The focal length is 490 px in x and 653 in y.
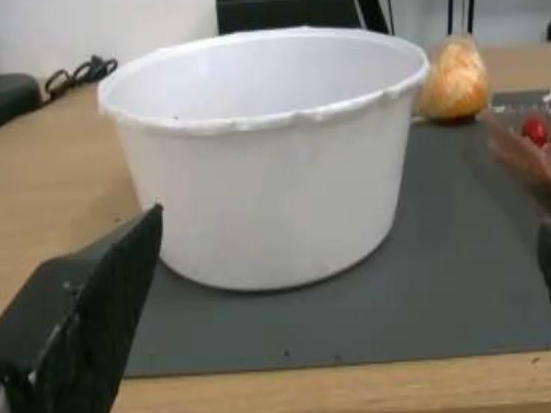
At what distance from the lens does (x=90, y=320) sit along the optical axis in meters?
0.09

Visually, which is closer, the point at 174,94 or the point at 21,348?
the point at 21,348

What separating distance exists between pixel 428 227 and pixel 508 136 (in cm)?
10.3

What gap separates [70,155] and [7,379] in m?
0.52

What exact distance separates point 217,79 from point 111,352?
1.186ft

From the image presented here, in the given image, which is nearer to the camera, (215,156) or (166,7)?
(215,156)

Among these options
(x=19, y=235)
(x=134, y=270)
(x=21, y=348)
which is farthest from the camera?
(x=19, y=235)

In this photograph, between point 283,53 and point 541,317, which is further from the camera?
point 283,53

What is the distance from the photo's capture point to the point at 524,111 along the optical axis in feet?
1.45

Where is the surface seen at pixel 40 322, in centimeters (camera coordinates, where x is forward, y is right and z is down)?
(8.5, -4.0, 1.5)

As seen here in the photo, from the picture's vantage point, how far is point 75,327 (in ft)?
0.29

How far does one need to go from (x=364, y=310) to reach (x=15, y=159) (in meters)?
0.44

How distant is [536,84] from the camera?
608 millimetres

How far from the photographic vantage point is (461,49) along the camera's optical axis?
51.3 cm

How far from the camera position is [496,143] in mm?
424

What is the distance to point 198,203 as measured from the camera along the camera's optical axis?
28.9 cm

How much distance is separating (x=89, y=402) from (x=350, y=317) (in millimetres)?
210

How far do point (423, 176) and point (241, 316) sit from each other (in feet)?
0.69

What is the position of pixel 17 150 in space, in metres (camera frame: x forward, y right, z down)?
(0.582, -0.294, -0.048)

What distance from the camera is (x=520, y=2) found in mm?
2900

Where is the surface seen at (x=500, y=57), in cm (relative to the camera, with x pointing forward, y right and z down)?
(74.2, 35.0, -17.4)

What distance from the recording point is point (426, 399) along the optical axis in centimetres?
23.7

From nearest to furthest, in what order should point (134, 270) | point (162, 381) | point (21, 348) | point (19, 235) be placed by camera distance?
point (21, 348) → point (134, 270) → point (162, 381) → point (19, 235)
